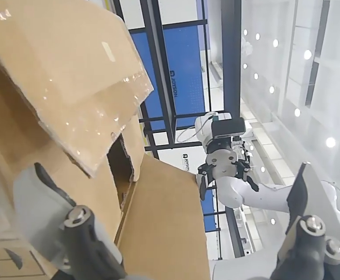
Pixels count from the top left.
farther from lens, pixel 324,249 or pixel 237,271: pixel 237,271
pixel 250,88 observed depth: 644.6 centimetres
viewer distance to pixel 185,47: 288.3 centimetres
camera depth of pixel 215,127: 41.9 centimetres
